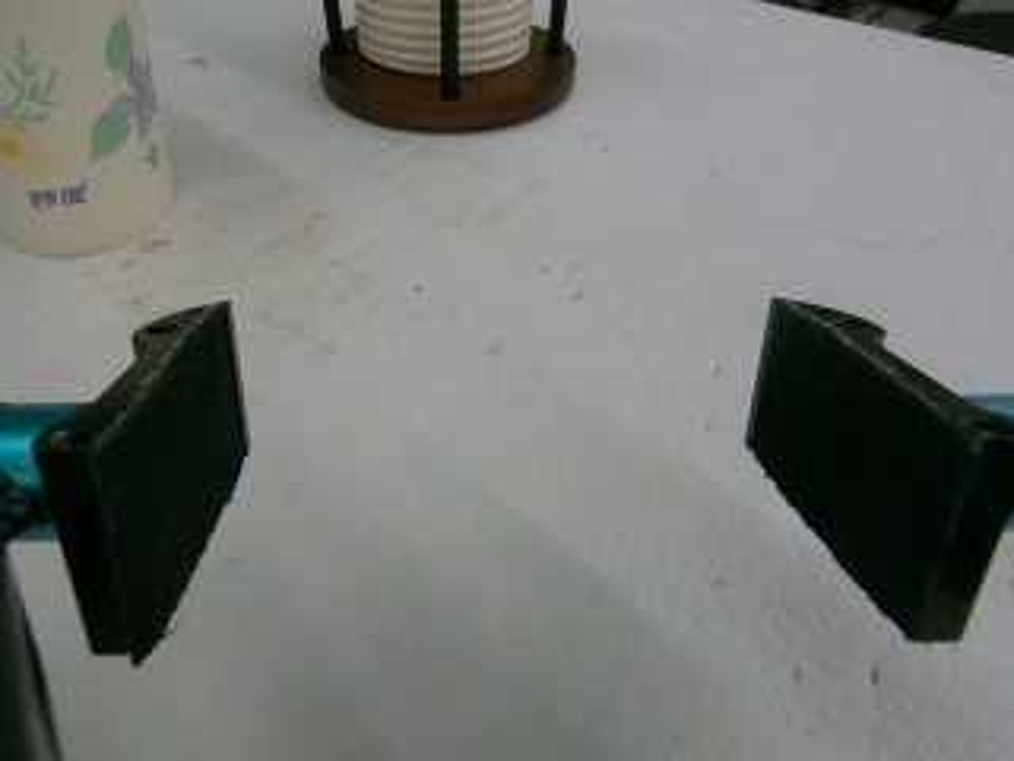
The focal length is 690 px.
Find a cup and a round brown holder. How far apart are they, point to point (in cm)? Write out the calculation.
Cup: at (26, 71), depth ≈ 16.6 cm
Round brown holder: at (394, 99), depth ≈ 25.5 cm
Gap across the image ≈ 8.8 cm
Depth gap = 25.5 − 16.6 = 8.9 cm
Total distance = √(gap across the image² + depth gap²) = √(8.8² + 8.9²) = 12.5 cm
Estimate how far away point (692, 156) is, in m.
0.244
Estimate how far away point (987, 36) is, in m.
0.918
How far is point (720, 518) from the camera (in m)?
0.139
